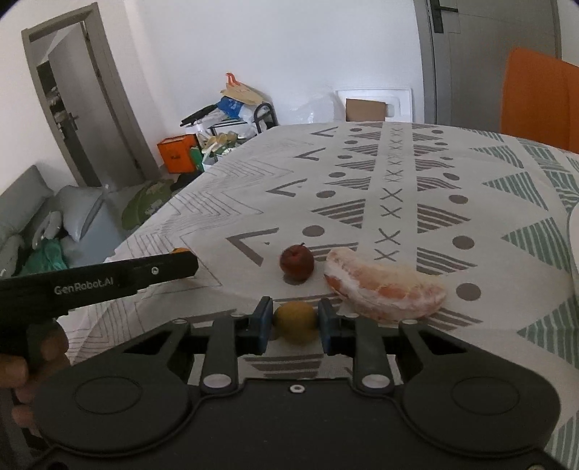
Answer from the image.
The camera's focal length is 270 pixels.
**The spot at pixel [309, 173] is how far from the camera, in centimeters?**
30.8 centimeters.

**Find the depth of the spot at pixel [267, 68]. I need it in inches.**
Approximately 60.6 inches.

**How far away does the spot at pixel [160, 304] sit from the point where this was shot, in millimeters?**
Depth: 204 millimeters.

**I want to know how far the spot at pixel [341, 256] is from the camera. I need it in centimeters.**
Depth: 19.2 centimeters.

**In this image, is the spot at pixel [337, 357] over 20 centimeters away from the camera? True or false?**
False

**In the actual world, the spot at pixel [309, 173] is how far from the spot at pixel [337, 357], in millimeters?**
It comes to 216 millimeters.

